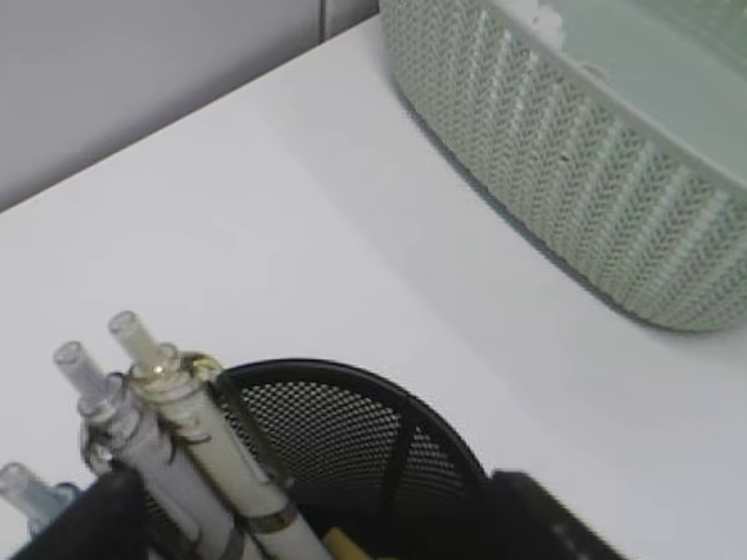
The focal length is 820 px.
**Question:** Find: distance between gripper tips and the basket near (655, 147). Report lengths in inches.
**Answer:** 6.2

